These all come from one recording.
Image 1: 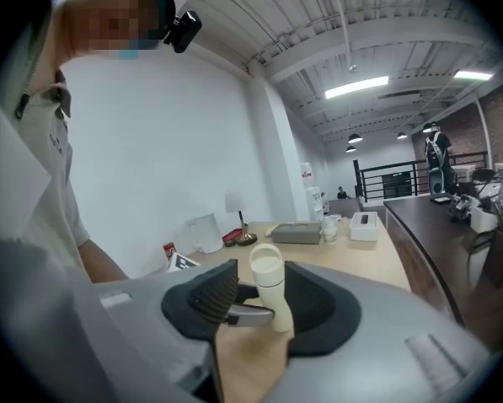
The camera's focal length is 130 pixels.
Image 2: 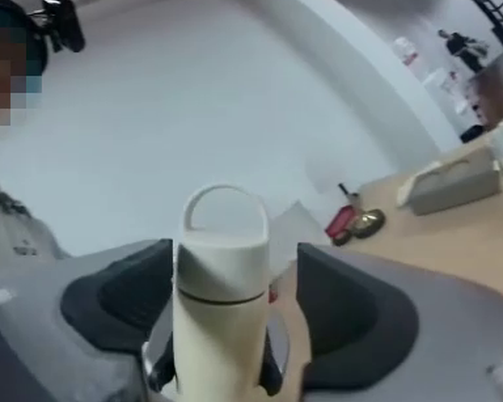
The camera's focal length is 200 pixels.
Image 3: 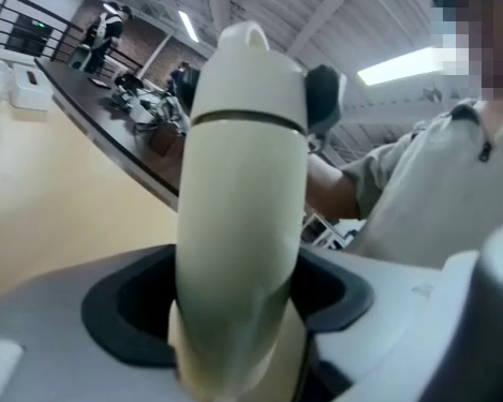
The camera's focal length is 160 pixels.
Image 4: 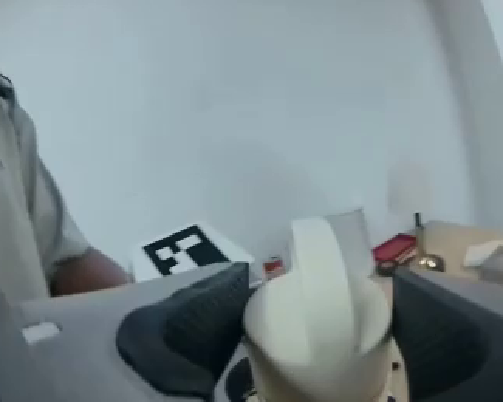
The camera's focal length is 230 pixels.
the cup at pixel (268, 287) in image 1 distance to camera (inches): 7.6
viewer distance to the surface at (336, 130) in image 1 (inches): 155.3
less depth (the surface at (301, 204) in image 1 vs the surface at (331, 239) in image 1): surface at (331, 239) in image 1
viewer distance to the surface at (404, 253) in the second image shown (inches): 17.7
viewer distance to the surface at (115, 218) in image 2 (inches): 26.7
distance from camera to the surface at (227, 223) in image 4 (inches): 29.5
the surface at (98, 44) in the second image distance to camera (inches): 27.3
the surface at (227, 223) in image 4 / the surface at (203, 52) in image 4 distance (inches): 21.7
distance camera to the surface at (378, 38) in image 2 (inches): 41.7
